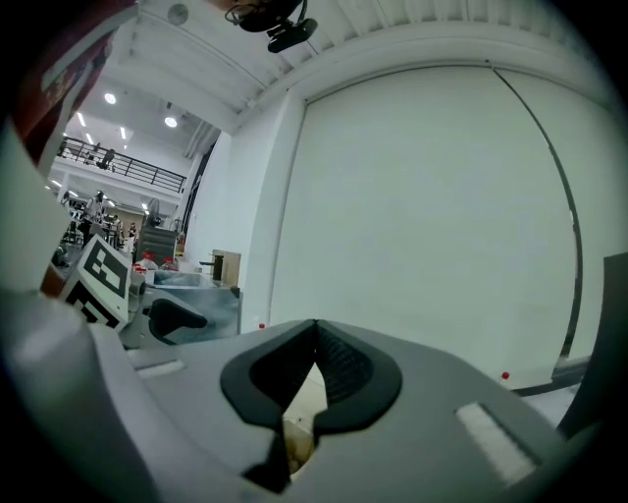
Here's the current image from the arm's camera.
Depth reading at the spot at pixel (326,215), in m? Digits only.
0.827
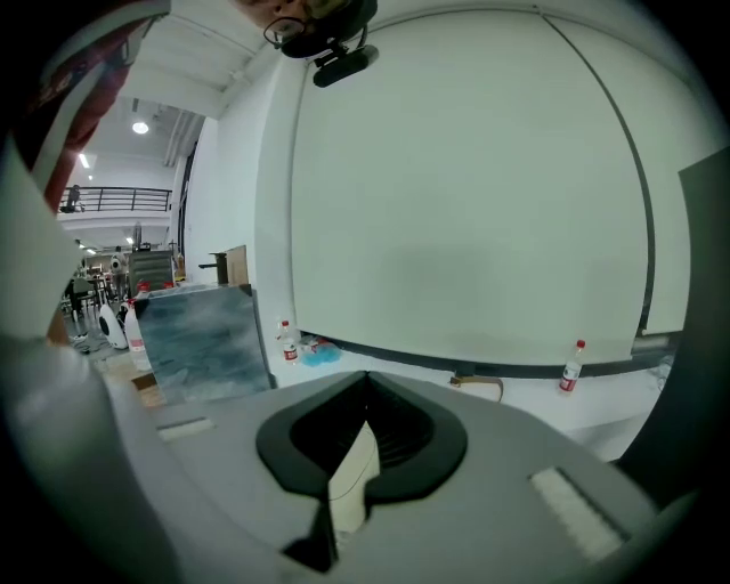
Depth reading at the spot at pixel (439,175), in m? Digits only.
0.531
